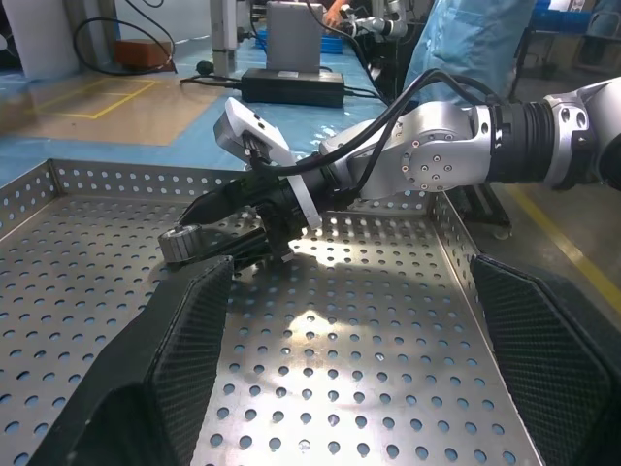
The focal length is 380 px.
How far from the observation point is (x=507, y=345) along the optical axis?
0.08m

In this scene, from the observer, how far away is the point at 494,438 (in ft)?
0.63

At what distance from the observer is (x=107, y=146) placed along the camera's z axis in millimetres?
514

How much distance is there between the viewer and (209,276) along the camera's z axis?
0.281 feet

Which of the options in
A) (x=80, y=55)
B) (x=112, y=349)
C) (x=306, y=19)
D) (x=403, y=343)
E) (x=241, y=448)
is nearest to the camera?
(x=112, y=349)

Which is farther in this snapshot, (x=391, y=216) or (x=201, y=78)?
(x=201, y=78)

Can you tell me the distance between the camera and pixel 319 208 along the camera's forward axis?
309 millimetres

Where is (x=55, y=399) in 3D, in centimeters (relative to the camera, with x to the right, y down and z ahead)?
(-13.7, 8.6, 20.2)

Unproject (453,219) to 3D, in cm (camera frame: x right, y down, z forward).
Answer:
(12.8, -1.7, 33.9)

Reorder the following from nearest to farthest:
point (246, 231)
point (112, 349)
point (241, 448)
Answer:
point (112, 349) → point (241, 448) → point (246, 231)

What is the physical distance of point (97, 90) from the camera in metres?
0.77

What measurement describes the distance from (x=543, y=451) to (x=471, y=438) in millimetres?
140

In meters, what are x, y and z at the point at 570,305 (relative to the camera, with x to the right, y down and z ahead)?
(0.049, 0.012, 0.070)

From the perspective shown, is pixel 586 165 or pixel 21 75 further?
pixel 21 75

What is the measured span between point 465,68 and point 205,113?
0.75 meters

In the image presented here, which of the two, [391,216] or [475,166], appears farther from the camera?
[391,216]

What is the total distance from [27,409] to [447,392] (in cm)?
22.7

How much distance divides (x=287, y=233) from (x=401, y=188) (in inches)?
3.77

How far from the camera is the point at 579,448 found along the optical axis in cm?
6.3

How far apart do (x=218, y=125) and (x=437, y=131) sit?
158mm

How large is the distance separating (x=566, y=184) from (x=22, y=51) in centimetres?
96.8

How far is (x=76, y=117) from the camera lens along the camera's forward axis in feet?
2.01

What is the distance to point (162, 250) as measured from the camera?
30.9 cm
